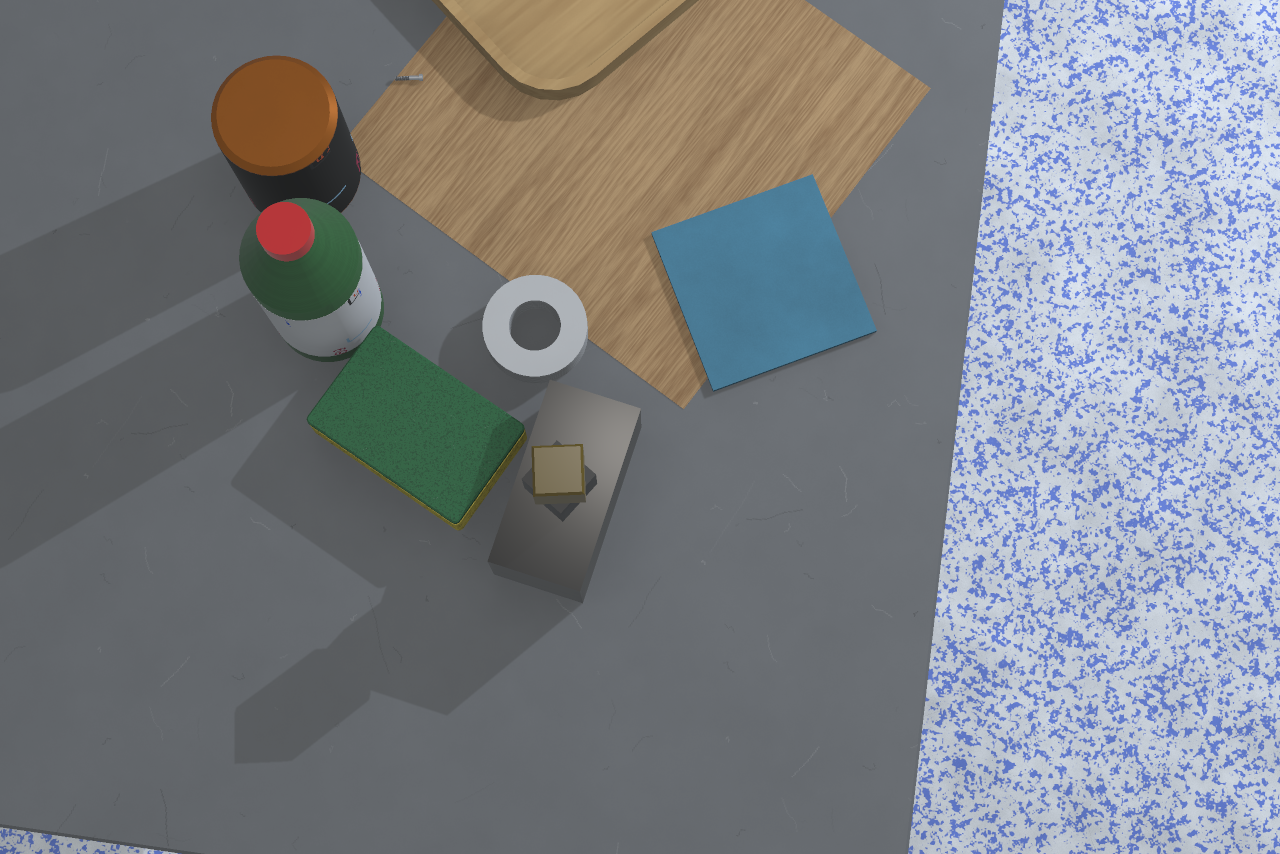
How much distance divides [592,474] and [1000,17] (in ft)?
1.37

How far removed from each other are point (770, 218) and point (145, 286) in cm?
39.4

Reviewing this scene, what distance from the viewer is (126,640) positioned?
1257 mm

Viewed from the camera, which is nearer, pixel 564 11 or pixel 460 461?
pixel 460 461

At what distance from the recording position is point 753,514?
1.27 metres

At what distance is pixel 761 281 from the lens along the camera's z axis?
1298 millimetres

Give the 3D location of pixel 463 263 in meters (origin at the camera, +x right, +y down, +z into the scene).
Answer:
(-0.111, -0.103, 1.305)

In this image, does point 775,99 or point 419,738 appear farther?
point 775,99

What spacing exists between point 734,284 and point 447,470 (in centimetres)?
21.5

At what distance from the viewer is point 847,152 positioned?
51.94 inches

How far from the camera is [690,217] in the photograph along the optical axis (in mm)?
1311

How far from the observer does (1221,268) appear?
2013mm

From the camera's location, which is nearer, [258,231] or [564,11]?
[258,231]

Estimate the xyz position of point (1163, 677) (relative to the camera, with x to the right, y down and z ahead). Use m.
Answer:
(0.486, 0.233, 1.932)

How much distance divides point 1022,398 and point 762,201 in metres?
0.75

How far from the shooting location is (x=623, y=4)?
1.34 m

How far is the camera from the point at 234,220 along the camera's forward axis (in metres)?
1.31
